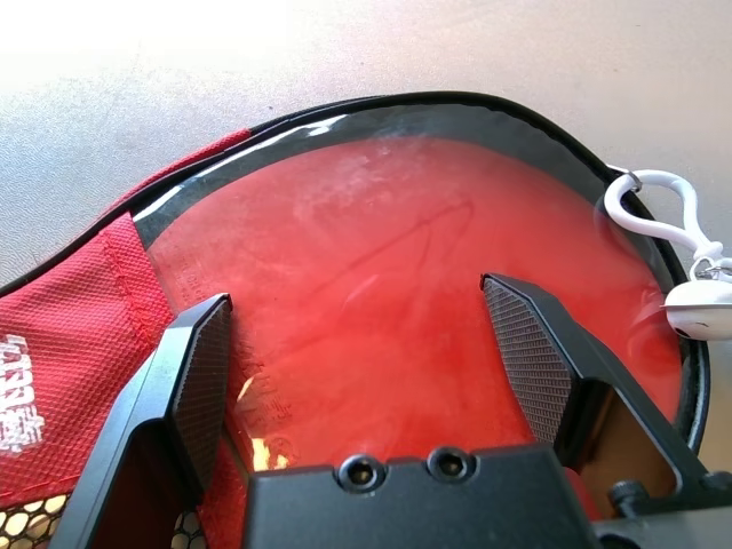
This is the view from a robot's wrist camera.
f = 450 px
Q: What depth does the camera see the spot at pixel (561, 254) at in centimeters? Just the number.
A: 13.8
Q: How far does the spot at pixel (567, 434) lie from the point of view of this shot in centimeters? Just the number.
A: 8.5
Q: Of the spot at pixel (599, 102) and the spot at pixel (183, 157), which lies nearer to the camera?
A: spot at pixel (183, 157)
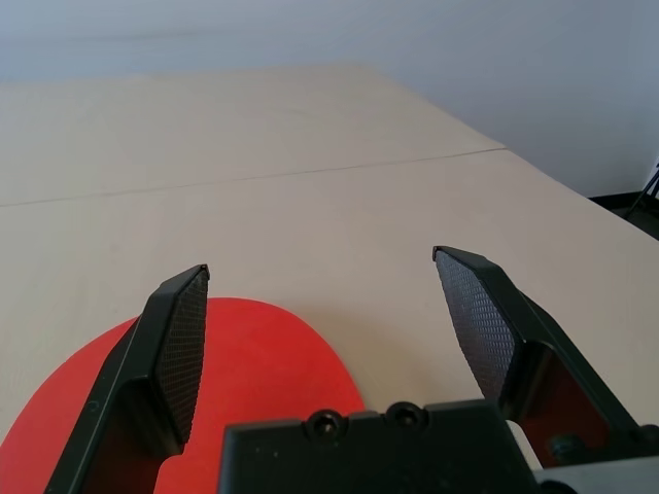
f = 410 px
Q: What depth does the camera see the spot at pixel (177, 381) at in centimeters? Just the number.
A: 9.3
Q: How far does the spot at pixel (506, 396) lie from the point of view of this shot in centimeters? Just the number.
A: 9.3
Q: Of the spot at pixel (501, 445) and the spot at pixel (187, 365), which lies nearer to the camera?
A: spot at pixel (501, 445)
